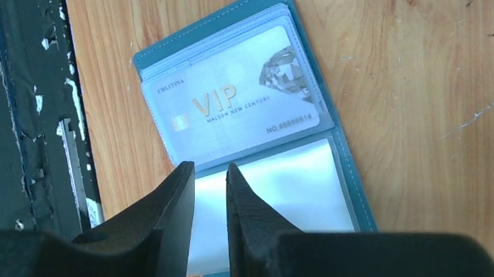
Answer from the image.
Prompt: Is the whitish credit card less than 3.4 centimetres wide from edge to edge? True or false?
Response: False

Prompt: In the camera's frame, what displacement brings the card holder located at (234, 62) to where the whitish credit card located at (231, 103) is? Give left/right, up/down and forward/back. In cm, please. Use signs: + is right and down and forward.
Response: [-0.1, +2.2, +0.5]

